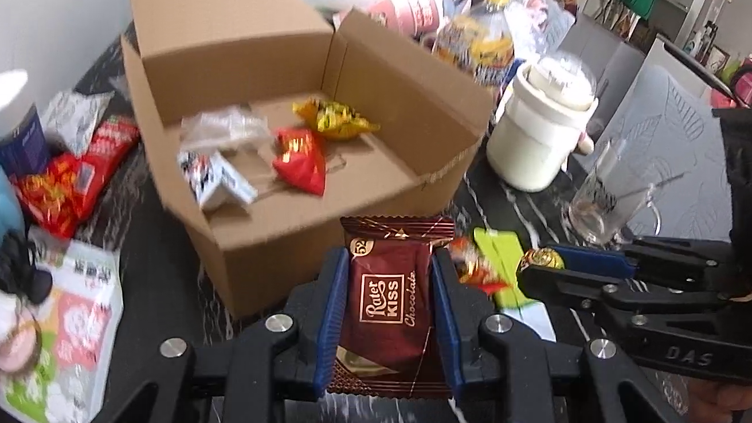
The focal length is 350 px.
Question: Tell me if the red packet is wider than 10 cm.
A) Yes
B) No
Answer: B

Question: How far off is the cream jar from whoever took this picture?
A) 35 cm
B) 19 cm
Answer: A

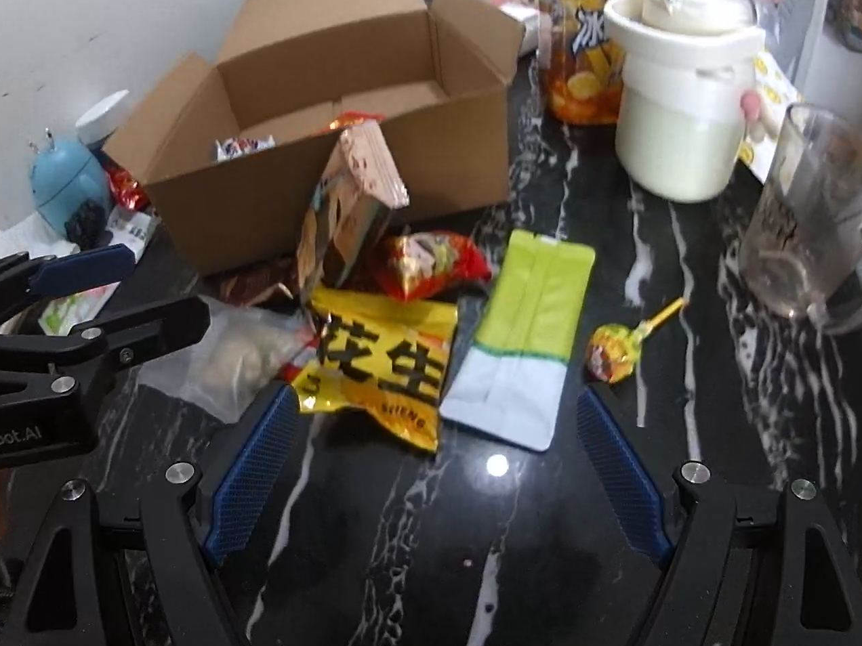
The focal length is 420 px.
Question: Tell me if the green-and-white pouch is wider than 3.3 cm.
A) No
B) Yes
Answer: B

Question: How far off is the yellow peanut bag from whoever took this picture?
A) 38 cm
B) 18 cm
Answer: B

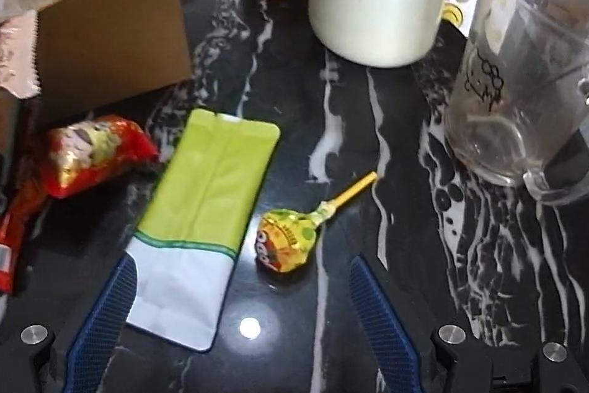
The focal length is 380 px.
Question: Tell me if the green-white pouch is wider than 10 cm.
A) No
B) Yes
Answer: A

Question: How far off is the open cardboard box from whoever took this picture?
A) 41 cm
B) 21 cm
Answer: B

